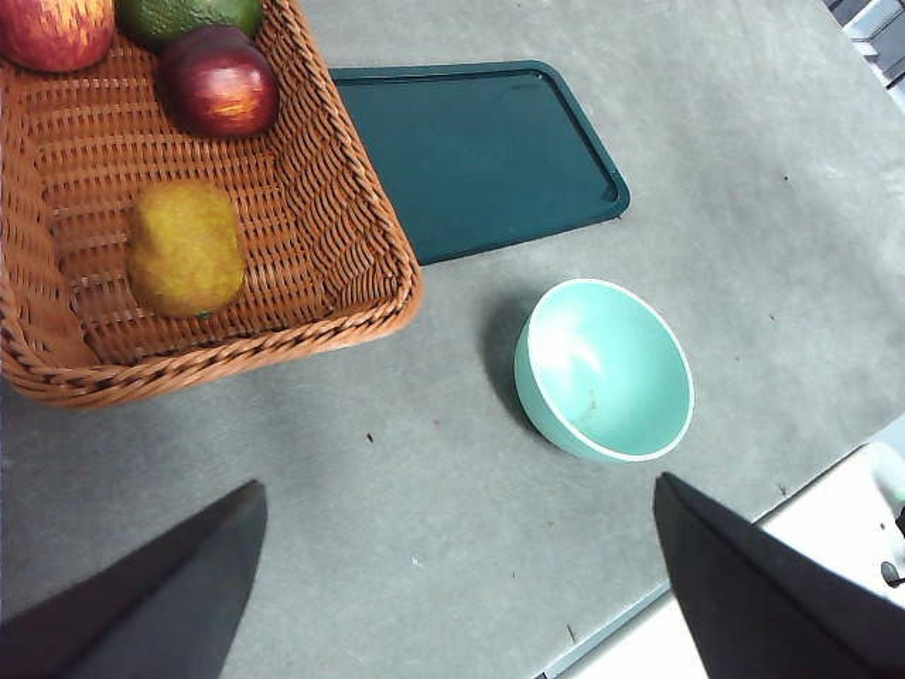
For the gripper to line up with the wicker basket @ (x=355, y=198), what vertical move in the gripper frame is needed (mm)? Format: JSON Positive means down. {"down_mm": -19}
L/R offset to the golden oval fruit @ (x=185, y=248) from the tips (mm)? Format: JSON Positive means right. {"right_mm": -133}
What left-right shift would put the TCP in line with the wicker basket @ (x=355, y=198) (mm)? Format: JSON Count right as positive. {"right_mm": -63}
